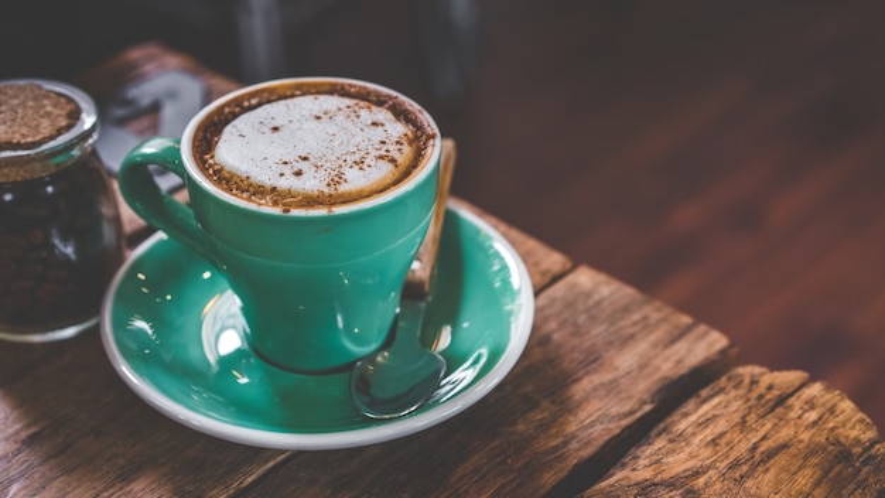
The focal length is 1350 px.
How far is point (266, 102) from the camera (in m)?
0.478
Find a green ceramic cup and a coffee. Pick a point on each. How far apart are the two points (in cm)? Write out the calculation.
Green ceramic cup: pixel (294, 248), depth: about 43.1 cm
Coffee: pixel (313, 143), depth: about 44.9 cm
Difference in the image plane: about 3.5 cm
Depth difference = 44.9 - 43.1 = 1.8 cm
Distance = sqrt(difference in the image plane^2 + depth difference^2) = sqrt(3.5^2 + 1.8^2) = 3.9 cm
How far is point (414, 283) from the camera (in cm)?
49.7
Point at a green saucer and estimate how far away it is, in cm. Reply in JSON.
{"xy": [306, 409], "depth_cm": 45.4}
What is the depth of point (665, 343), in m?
0.505
